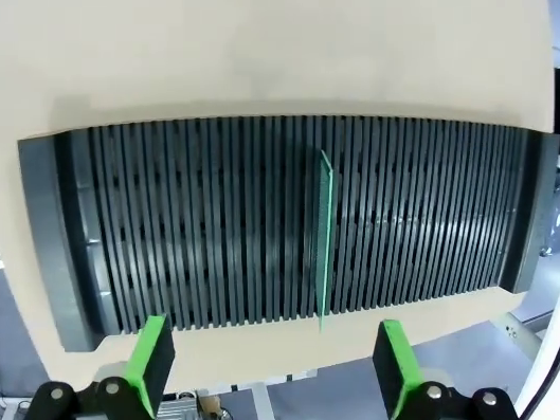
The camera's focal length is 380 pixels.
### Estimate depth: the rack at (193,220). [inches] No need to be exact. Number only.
11

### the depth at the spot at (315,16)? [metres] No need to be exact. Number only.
0.28

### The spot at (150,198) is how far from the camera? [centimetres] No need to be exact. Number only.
28

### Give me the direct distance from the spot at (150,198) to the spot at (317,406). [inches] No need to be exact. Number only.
67

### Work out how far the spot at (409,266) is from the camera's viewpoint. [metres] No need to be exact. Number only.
0.34

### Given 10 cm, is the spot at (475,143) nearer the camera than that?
no

